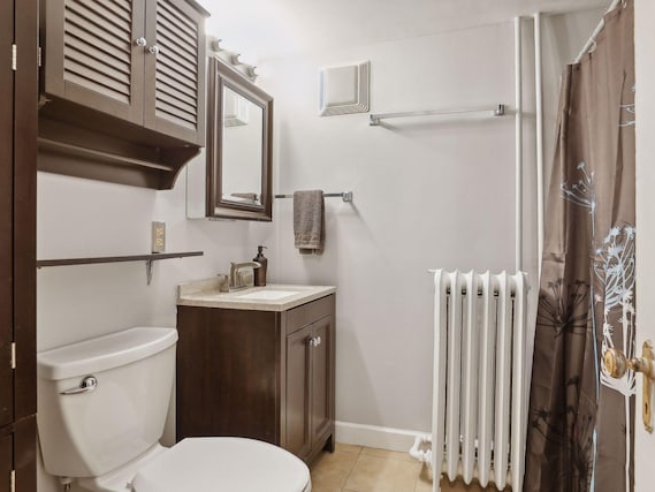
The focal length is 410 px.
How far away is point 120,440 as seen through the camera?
1261mm

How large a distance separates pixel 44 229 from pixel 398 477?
6.17ft

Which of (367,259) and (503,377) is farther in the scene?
(367,259)

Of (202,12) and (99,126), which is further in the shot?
(202,12)

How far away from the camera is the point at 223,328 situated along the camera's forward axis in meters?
1.72

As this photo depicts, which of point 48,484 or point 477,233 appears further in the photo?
point 477,233

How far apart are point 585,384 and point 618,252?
546 mm

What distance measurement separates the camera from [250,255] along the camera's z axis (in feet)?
8.08

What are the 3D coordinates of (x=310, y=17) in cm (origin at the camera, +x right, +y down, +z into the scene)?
(-9, -117, 209)

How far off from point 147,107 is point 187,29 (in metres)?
0.40

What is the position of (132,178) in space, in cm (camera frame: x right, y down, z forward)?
(-74, -26, 157)

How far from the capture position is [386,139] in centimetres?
231

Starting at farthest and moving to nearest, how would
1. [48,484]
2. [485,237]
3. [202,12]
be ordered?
[485,237]
[202,12]
[48,484]

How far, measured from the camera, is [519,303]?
1.78m

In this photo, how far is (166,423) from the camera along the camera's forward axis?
1747 millimetres

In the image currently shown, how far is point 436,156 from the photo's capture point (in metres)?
2.23

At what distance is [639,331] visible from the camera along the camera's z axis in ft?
2.44

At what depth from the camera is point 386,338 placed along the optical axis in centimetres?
232

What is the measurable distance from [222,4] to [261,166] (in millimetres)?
806

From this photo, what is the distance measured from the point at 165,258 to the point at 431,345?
4.79 ft

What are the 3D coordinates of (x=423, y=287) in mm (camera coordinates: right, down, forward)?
(531, 230, 2262)

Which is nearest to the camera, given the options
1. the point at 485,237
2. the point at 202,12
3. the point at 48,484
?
the point at 48,484

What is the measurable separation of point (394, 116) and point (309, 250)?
0.90 m
